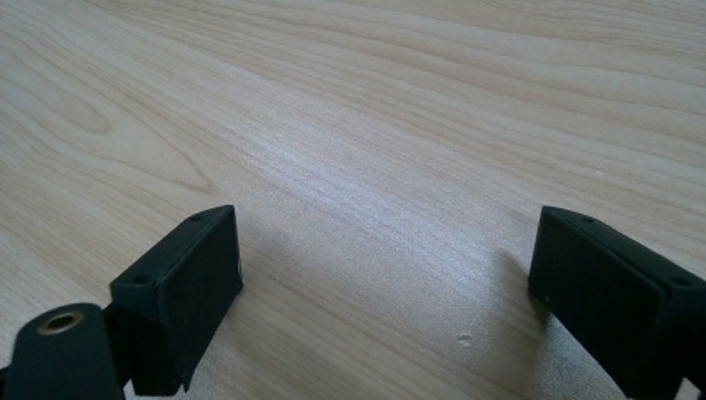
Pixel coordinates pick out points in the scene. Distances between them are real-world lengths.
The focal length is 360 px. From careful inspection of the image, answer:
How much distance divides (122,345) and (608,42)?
0.623 ft

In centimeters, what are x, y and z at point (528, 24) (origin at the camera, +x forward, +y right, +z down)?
(15.2, 7.5, -7.5)

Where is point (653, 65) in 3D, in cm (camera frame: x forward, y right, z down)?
(14.0, 11.8, -5.3)

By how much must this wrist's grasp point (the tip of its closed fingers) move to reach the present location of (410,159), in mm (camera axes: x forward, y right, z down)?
(9, 11, -22)

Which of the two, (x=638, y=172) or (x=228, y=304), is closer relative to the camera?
(x=228, y=304)

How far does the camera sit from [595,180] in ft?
0.382

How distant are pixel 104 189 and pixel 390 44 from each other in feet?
0.385

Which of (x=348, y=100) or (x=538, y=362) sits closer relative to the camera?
(x=538, y=362)

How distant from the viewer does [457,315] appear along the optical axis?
9.8cm

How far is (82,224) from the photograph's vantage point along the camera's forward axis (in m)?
0.110

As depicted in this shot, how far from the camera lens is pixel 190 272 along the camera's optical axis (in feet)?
0.224

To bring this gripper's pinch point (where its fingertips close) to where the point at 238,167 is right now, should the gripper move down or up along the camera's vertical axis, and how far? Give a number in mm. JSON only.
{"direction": "up", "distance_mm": 19}

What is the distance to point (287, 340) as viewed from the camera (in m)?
0.095

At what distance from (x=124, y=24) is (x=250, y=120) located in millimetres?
82

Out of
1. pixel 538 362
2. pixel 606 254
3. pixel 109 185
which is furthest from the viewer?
pixel 109 185

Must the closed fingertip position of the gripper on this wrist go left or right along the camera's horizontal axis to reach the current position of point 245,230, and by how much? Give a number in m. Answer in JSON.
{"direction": "left", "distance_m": 0.041}

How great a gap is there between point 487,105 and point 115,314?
0.414 ft

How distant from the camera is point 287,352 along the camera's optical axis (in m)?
0.094

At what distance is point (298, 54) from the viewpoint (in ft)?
0.475

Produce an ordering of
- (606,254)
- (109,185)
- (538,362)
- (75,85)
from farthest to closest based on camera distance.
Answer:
(75,85)
(109,185)
(538,362)
(606,254)

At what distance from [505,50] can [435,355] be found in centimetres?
12.0

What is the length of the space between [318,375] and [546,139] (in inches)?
4.16

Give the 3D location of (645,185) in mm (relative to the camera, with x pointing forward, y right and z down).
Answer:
(115, 95, -5)

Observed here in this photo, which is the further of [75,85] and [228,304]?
[75,85]

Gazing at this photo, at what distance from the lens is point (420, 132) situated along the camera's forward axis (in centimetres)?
12.6

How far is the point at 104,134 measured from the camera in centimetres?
12.7

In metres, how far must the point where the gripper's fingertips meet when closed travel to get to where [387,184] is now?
0.015
